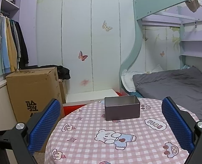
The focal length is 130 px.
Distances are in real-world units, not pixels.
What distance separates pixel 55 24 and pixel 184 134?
1.733 meters

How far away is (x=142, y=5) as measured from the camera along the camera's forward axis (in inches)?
52.14

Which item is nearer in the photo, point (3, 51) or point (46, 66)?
point (3, 51)

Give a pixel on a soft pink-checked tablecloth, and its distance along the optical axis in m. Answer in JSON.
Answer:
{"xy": [110, 151], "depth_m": 0.342}

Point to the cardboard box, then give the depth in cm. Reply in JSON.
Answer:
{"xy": [33, 88], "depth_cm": 94.5}

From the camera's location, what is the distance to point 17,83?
2.987 feet

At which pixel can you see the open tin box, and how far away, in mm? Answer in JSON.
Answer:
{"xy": [122, 108], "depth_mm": 494}

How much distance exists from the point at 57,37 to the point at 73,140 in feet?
4.739

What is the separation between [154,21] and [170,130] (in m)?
1.732

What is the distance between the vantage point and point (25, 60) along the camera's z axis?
136.1 cm

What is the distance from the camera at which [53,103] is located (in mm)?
108

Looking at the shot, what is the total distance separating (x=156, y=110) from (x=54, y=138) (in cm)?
43.2

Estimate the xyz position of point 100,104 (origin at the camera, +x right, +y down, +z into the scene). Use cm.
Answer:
(-0.4, 11.4, 66.6)

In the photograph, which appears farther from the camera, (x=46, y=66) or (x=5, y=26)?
(x=46, y=66)

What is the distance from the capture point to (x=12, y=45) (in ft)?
3.438

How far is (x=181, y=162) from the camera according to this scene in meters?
0.240

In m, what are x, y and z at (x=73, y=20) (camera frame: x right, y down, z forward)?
(-0.369, -0.781, 1.508)

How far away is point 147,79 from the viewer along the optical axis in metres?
1.514

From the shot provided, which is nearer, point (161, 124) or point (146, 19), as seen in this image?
point (161, 124)

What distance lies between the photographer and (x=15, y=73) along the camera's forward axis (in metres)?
0.984
